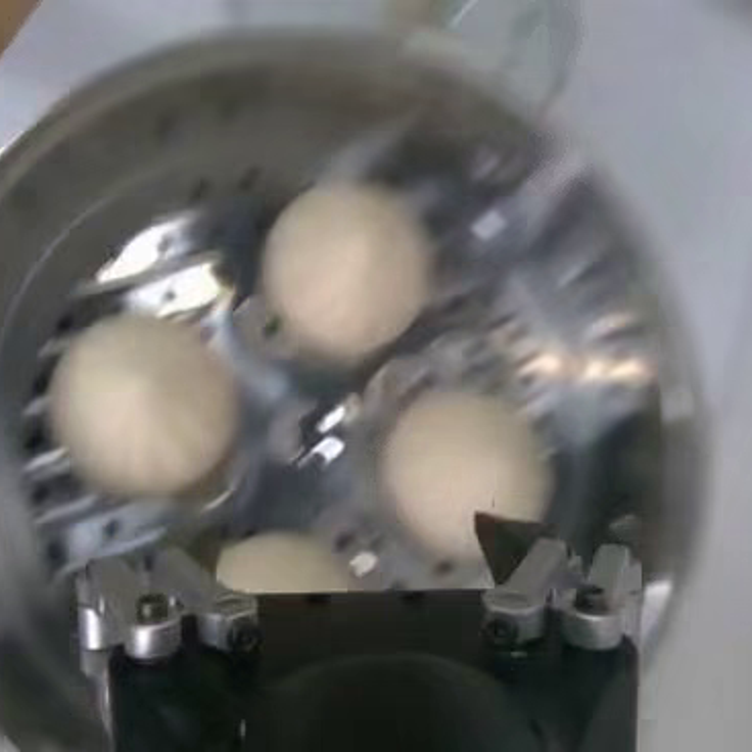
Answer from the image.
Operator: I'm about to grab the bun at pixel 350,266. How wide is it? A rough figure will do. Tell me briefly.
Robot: 7 centimeters wide.
